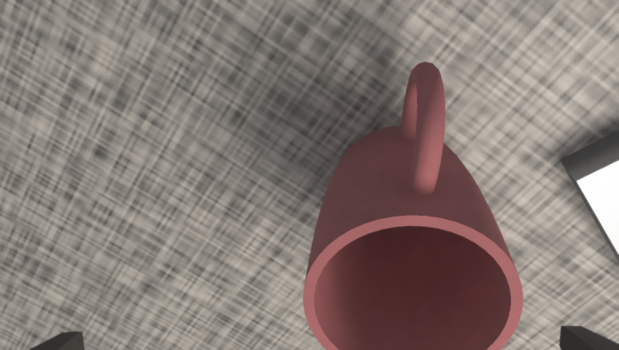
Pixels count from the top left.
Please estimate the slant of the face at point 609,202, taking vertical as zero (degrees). Roughly 90 degrees
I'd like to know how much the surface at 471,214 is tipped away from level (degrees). Roughly 90 degrees
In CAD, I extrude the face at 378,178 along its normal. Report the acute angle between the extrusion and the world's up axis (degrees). Roughly 88 degrees
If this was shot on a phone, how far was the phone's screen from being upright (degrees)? Roughly 62 degrees
